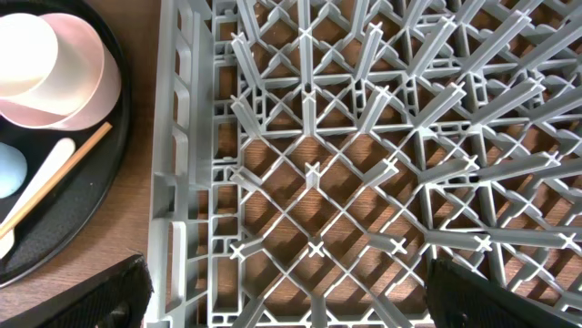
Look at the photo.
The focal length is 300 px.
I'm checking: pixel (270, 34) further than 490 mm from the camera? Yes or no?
No
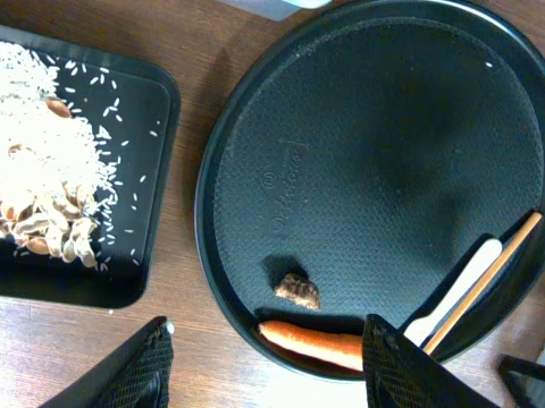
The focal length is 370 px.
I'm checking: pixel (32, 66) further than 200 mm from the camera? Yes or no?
Yes
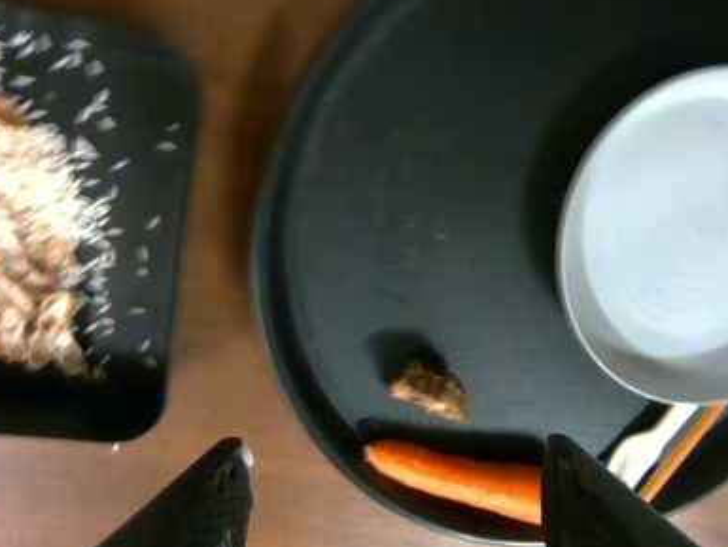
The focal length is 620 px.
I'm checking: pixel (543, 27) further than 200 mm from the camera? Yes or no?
Yes
